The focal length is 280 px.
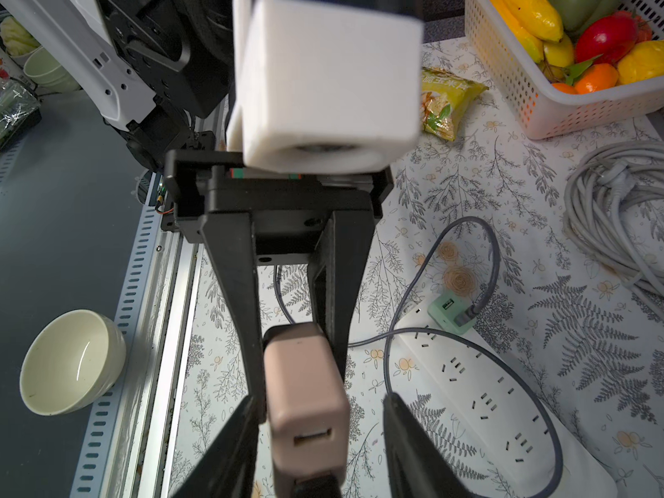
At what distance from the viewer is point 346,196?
123 millimetres

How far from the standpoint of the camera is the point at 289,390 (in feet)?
0.30

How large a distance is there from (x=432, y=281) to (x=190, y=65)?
0.35 metres

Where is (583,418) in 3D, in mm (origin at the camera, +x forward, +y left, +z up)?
(317, -273, -172)

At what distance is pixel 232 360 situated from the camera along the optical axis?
374mm

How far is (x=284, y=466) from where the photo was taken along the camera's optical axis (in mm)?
89

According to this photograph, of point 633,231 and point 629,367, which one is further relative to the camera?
point 633,231

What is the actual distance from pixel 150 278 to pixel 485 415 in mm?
485

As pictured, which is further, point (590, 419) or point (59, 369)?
point (59, 369)

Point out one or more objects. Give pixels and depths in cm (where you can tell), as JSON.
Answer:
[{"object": "grey cable", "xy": [494, 258]}, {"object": "white power strip", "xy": [496, 389], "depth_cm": 31.0}, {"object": "green adapter", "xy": [451, 313], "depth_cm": 29.9}]

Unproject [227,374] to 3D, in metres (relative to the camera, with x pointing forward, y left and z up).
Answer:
(0.367, 0.142, -0.158)

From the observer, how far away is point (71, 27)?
0.26m

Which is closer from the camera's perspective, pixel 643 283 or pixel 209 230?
pixel 209 230

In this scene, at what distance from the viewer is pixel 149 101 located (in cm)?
34.2

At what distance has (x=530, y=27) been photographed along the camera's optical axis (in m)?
0.44

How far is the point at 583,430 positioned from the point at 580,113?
1.212ft

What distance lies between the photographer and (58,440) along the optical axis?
35.3 centimetres

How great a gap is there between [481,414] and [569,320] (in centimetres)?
16.5
